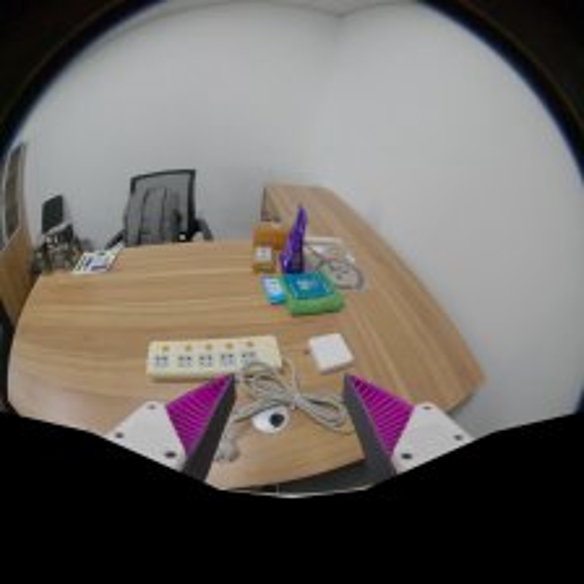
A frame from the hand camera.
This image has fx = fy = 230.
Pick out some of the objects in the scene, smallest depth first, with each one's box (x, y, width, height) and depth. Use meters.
1. white power strip: [146, 336, 136, 42]; 0.388 m
2. white power adapter: [308, 334, 47, 39]; 0.468 m
3. blue packet: [263, 276, 24, 29]; 0.589 m
4. green package: [279, 269, 65, 46]; 0.590 m
5. blue packet: [282, 271, 52, 29]; 0.609 m
6. purple snack bag: [279, 206, 29, 68]; 0.650 m
7. gray backpack: [125, 185, 55, 63]; 0.949 m
8. black office chair: [104, 169, 110, 79]; 1.037 m

